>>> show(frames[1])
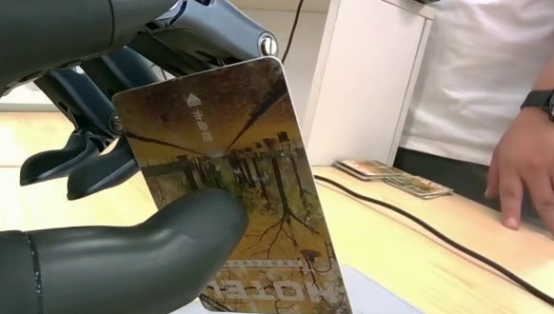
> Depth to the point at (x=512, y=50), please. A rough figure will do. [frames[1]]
57 centimeters
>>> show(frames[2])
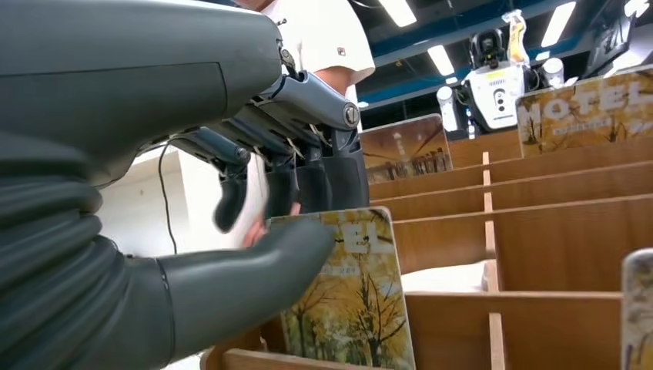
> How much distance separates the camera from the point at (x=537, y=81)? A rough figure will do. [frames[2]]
169 centimeters
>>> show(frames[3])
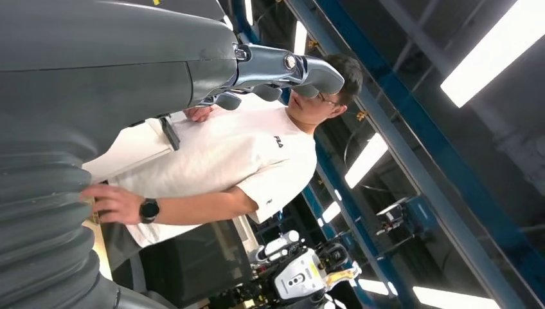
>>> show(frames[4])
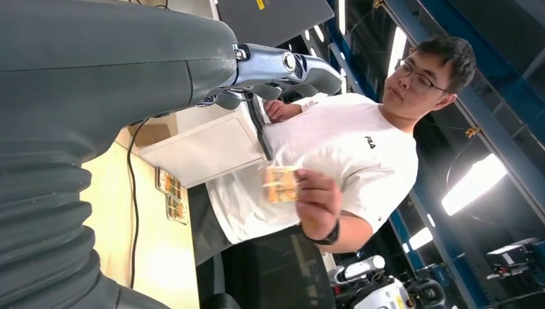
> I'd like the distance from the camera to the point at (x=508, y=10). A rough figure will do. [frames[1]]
56 centimeters
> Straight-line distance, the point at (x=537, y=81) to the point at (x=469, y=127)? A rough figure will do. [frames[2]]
38 centimeters
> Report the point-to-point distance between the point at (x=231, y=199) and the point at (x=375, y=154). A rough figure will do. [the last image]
39 centimeters
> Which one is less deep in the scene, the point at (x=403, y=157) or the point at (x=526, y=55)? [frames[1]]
the point at (x=526, y=55)
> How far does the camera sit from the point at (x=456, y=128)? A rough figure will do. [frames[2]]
182 centimeters
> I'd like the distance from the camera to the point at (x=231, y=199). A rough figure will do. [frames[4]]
76 centimeters
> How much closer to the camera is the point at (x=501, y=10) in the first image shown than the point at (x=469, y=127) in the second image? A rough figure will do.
124 centimeters
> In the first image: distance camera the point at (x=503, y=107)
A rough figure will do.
59 centimeters
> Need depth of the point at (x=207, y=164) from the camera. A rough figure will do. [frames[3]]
76 centimeters
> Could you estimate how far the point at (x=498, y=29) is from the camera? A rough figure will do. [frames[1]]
57 centimeters
